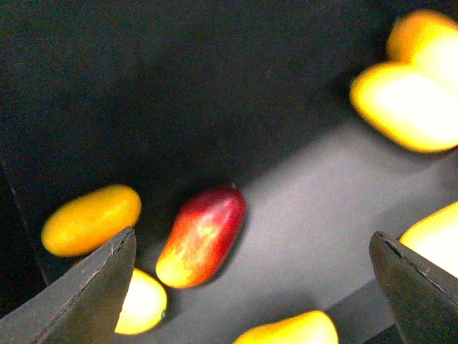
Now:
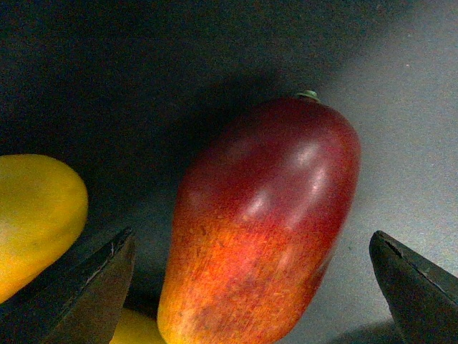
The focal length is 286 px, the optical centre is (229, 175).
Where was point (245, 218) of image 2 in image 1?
[200, 213]
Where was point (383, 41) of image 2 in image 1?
[266, 172]
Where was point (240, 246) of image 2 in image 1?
[197, 222]
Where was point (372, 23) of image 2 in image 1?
[263, 165]
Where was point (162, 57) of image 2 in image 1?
[185, 162]
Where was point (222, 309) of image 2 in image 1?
[186, 245]
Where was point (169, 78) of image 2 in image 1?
[186, 170]
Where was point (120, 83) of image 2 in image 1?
[166, 169]
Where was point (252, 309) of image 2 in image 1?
[196, 246]
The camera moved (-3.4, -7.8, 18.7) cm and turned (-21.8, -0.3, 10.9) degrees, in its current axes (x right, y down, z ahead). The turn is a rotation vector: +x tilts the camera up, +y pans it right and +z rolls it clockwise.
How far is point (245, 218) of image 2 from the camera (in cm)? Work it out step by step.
Match in image 1: (200, 213)
Lens distortion: small
With the camera's turn undone = (200, 213) rotated by (21.8, 0.3, -10.9) degrees = (198, 108)
Shift in y = 108 − 218 = -110 px
Pixels from centre = 108 − 175 = -67 px
Depth = (focal length × move down − pixels from centre × move ahead) / shift = (286 × (-7.8) − (-67) × 18.7) / (-110) = (-2230.8 − (-1252.9)) / (-110) = -977.9 / (-110) = 8.9 cm
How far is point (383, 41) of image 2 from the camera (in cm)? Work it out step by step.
Match in image 1: (266, 172)
Lens distortion: small
With the camera's turn undone = (266, 172) rotated by (21.8, 0.3, -10.9) degrees = (258, 50)
Shift in x = 258 − 383 = -125 px
Pixels from centre = 258 − 229 = 29 px
Depth = (focal length × move right − pixels from centre × move ahead) / shift = (286 × (-3.4) − 29 × 18.7) / (-125) = (-972.4 − 542.3) / (-125) = -1514.7 / (-125) = 12.1 cm
